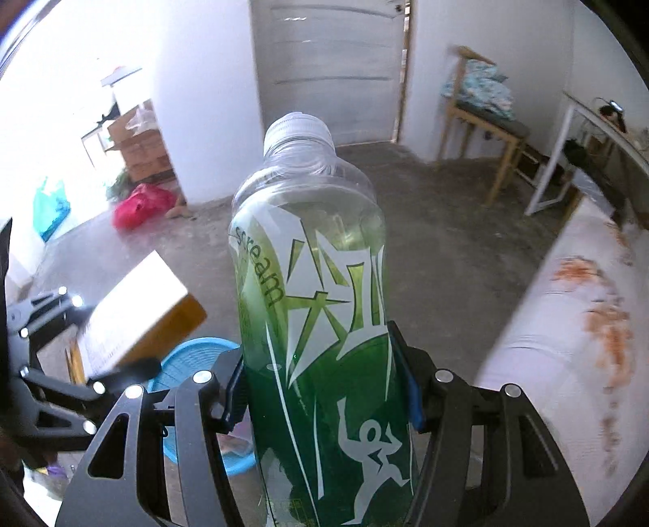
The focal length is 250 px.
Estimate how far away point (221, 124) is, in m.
0.769
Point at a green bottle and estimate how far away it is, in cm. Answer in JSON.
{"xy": [321, 324], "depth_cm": 8.0}
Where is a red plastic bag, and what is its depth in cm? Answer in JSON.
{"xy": [140, 205], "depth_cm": 85.4}
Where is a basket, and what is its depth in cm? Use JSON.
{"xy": [191, 361], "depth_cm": 40.8}
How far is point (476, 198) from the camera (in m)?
1.043
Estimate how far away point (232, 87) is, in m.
0.671
